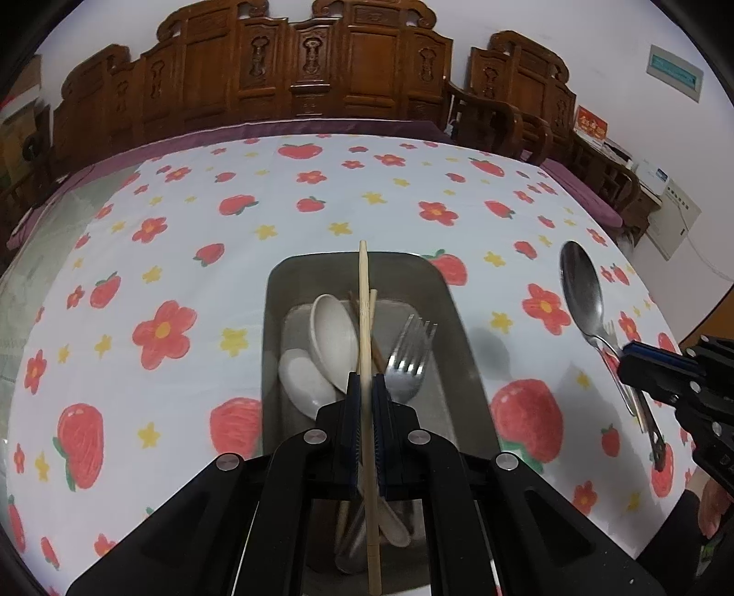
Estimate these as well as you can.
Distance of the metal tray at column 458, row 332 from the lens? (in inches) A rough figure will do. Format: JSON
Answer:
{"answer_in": 7}
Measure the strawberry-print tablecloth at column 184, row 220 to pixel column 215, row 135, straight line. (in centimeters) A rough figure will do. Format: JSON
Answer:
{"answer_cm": 80}
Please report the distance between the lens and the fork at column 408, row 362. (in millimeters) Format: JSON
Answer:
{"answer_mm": 196}
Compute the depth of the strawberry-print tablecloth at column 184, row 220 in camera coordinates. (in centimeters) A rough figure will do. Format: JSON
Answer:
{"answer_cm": 29}
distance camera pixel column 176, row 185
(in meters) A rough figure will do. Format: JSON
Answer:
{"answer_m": 0.35}
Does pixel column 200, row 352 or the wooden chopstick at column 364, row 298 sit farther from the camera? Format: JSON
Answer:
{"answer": "pixel column 200, row 352"}
